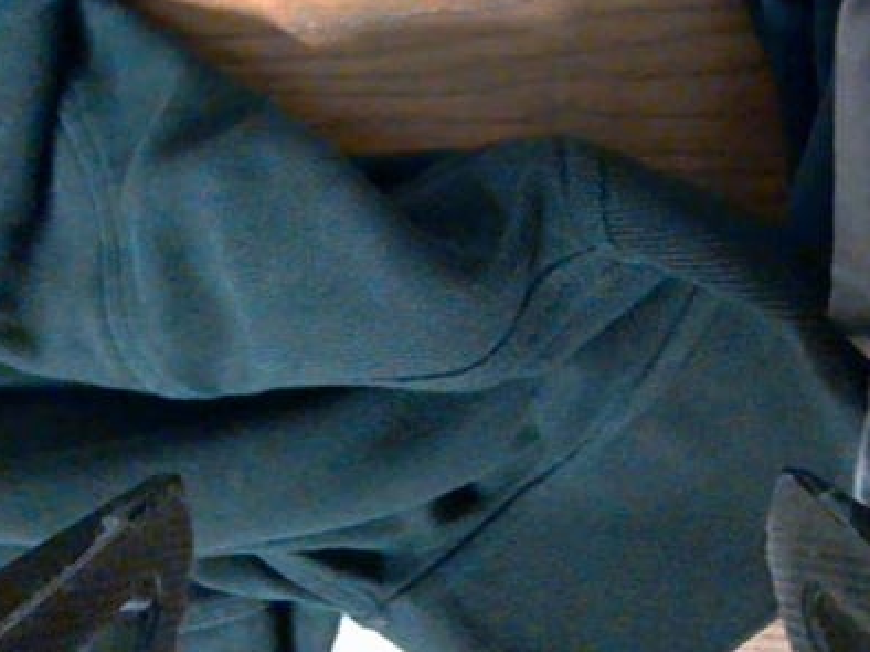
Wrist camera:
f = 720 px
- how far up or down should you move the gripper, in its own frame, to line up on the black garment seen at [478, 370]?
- You'd move 0.9 in down.
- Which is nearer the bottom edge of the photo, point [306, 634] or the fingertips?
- Point [306, 634] is nearer the bottom of the photo than the fingertips.
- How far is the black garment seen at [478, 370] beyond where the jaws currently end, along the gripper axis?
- 3.0 in along the approach axis.
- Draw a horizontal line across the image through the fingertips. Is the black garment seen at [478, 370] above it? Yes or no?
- Yes.
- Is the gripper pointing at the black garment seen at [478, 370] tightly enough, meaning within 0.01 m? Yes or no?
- no
